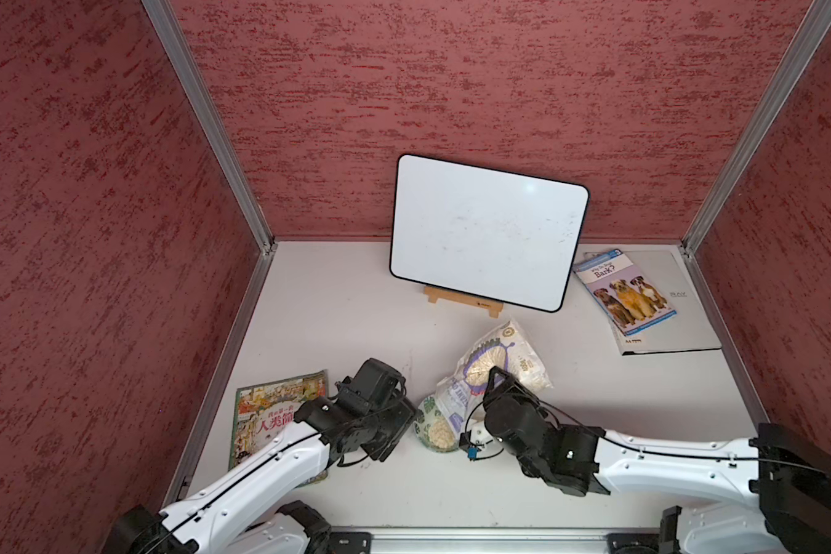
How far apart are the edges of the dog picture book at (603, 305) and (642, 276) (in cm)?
13.4
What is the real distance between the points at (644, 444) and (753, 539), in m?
0.159
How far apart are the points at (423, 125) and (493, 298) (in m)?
0.422
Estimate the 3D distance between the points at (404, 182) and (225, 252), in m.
0.478
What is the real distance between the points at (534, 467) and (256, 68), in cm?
91.0
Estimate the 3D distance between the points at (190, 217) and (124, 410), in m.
0.397
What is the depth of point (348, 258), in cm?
121.0
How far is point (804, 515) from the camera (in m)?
0.417
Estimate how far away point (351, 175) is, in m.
1.102
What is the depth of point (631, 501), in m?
0.825
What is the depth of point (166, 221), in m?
0.854
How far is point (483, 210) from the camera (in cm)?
95.3
